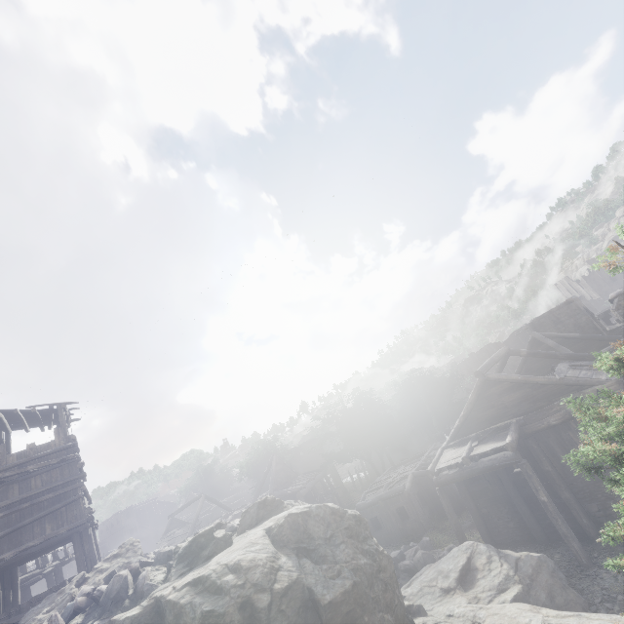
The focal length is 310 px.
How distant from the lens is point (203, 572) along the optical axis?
21.7ft

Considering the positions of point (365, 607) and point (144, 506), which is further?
point (144, 506)

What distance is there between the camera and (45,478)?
13727 mm

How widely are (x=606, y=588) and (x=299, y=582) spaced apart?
37.9 ft

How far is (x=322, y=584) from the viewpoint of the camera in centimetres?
666

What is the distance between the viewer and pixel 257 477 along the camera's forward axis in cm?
4472

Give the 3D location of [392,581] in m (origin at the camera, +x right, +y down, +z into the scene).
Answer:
(2.16, 7.24, 8.38)

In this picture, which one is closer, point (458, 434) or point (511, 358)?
point (458, 434)

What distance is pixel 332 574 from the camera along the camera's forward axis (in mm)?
7074

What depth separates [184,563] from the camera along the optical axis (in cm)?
782

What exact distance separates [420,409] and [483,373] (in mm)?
22930

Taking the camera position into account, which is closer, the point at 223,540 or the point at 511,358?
the point at 223,540

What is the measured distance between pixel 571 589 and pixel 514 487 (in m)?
4.75

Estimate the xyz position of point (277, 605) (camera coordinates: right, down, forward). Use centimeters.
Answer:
(-66, 559, 594)

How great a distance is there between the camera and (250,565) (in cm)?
642

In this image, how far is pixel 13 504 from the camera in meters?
12.9

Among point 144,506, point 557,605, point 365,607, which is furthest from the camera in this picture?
point 144,506

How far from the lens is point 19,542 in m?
12.3

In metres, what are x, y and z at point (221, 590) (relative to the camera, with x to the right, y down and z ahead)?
(-1.76, 5.42, 6.07)

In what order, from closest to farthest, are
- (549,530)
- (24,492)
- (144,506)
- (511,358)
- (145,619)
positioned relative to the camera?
(145,619) < (24,492) < (549,530) < (144,506) < (511,358)

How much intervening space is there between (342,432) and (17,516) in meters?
33.6

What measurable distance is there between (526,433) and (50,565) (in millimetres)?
28579

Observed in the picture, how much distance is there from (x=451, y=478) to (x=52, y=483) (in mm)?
18416
